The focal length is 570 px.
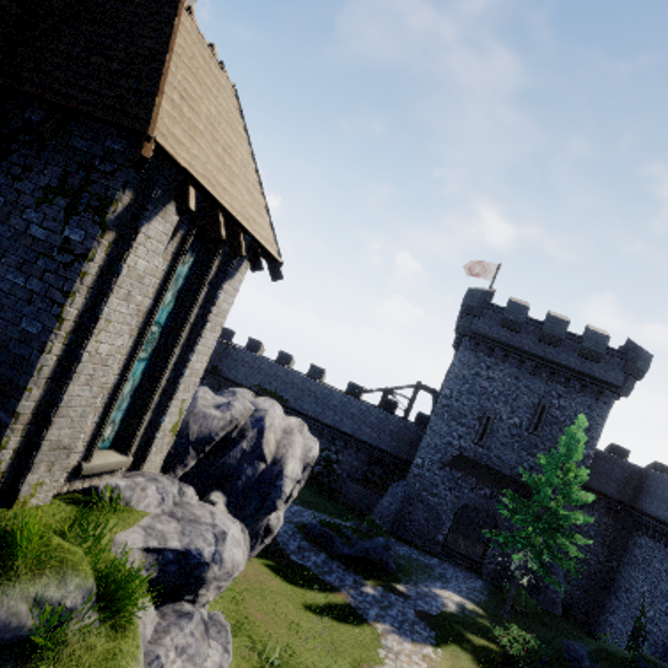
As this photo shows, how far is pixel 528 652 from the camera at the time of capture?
23.5m

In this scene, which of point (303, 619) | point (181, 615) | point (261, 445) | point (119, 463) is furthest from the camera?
point (303, 619)

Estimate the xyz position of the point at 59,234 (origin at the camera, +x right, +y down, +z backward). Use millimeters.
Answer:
(-4124, -1489, -8230)

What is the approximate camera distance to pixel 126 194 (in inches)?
329

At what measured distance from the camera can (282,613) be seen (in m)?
18.4

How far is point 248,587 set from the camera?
18.8 metres

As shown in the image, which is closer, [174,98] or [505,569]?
[174,98]

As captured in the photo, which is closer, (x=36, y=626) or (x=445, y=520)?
(x=36, y=626)

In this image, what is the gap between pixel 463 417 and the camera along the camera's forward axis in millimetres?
38257

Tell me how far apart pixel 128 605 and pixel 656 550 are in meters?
34.4

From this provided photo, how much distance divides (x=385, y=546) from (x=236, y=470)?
49.8 feet

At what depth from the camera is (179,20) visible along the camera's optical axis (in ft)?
31.8

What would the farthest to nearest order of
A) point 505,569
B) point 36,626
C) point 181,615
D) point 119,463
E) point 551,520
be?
point 505,569
point 551,520
point 119,463
point 181,615
point 36,626

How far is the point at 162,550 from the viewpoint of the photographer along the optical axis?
404 inches

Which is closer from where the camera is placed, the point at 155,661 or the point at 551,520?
the point at 155,661

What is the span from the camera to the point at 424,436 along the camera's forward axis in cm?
3877

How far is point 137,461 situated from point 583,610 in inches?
1433

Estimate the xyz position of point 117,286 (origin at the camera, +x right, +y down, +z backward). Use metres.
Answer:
(-3.42, -0.76, -8.74)

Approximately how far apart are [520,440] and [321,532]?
16.3m

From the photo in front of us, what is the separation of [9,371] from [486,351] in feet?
111

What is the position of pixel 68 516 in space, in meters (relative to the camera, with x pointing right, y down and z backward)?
(-4.42, 3.02, -9.30)

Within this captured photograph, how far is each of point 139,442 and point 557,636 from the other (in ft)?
91.0

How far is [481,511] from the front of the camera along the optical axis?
147 feet
